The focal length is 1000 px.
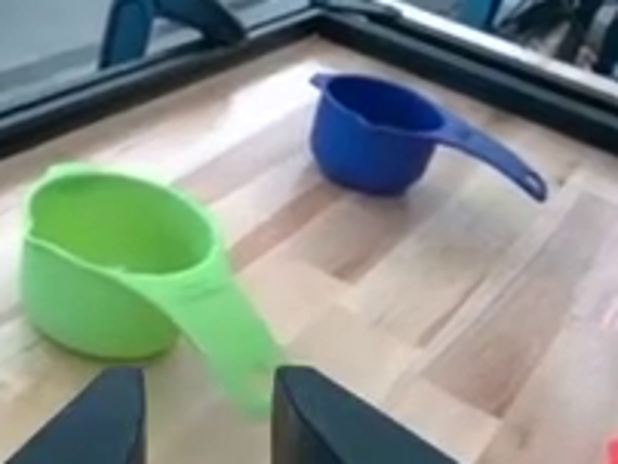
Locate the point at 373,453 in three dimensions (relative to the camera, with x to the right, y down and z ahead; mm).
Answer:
(5, 18, 84)

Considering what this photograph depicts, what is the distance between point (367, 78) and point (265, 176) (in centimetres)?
9.3

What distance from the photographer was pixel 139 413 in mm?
91

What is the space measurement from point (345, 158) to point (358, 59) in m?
0.243

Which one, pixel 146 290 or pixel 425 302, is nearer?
pixel 146 290

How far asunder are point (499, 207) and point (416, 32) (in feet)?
0.892

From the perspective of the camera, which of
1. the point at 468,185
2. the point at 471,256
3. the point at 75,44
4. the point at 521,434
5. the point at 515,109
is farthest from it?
the point at 75,44

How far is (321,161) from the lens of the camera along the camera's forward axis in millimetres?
598

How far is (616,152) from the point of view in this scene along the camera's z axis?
0.772 m

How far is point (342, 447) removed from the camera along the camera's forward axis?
0.085 meters

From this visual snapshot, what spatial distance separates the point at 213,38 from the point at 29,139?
8.43 inches

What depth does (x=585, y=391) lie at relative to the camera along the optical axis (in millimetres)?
475

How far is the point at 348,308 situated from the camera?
0.480 m

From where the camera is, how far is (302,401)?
9.6cm

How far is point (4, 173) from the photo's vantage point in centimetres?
49.8

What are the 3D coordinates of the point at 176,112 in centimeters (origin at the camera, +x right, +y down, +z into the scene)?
(-8.4, -7.5, 62.5)

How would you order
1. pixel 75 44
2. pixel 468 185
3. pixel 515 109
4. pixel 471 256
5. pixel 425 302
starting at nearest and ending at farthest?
1. pixel 425 302
2. pixel 471 256
3. pixel 468 185
4. pixel 515 109
5. pixel 75 44

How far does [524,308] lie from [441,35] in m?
0.395

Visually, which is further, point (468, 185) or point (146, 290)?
point (468, 185)

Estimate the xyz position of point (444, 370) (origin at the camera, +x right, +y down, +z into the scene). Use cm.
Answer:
(5.8, 6.2, 45.9)

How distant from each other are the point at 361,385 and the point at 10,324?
0.149m

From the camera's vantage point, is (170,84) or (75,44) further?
(75,44)

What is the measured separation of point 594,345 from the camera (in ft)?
1.684
